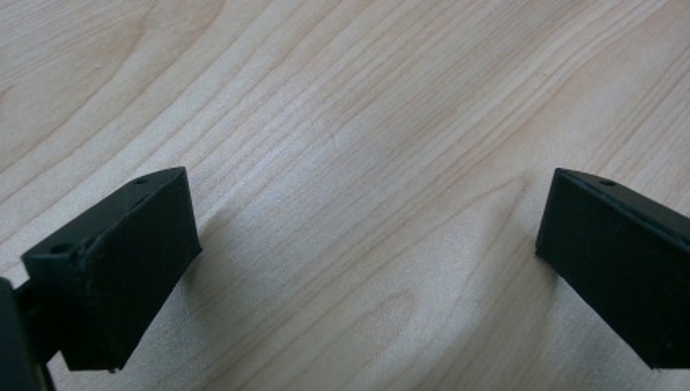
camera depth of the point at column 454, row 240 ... 3.8 inches
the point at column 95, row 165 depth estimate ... 4.1 inches
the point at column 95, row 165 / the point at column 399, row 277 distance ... 3.7 inches
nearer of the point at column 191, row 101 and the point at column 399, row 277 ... the point at column 399, row 277
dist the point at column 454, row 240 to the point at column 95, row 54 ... 5.2 inches
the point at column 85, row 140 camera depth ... 4.2 inches
